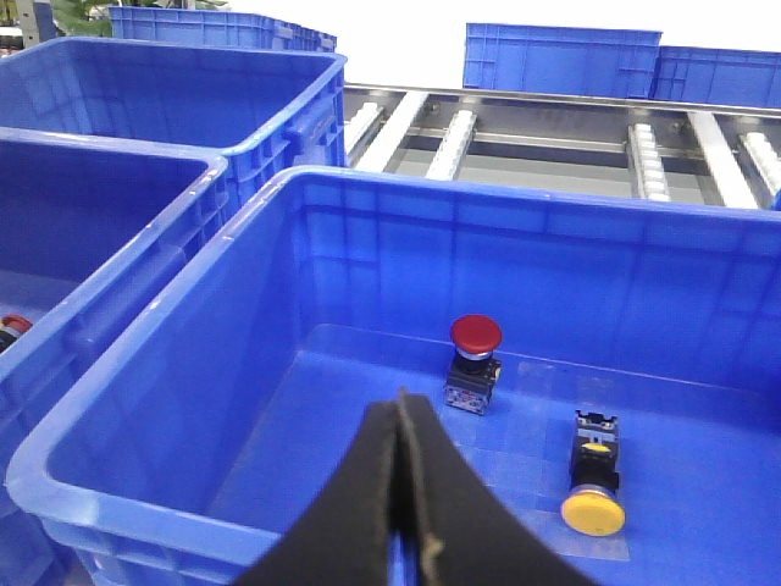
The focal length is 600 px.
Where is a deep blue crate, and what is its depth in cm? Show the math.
Position in the image: (543, 60)
Edges: (466, 56), (655, 65)
Size in pixels = √((655 - 466)² + (65 - 56)²) = 189 px
Actual size ≈ 34.9 cm
Depth = focal length · actual size / size in pixels = 600 · 34.9 / 189 = 110.8 cm
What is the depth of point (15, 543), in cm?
32.0
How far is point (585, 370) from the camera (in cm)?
49.1
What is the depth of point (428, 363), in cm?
50.3
